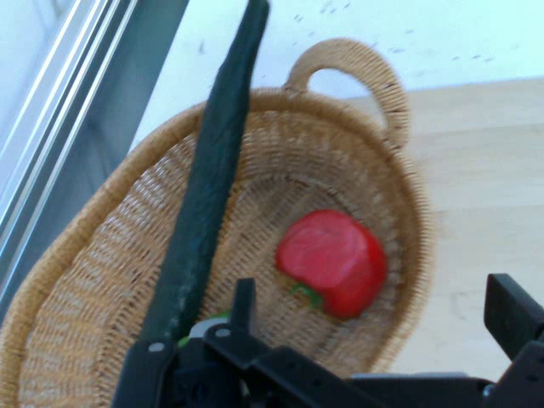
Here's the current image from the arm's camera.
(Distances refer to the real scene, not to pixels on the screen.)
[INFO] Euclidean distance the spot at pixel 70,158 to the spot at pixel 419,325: 523 mm
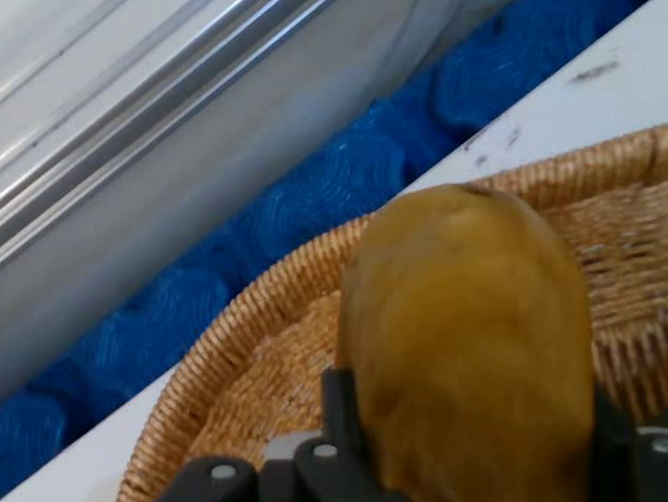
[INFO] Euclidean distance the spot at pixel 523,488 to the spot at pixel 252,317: 150 mm
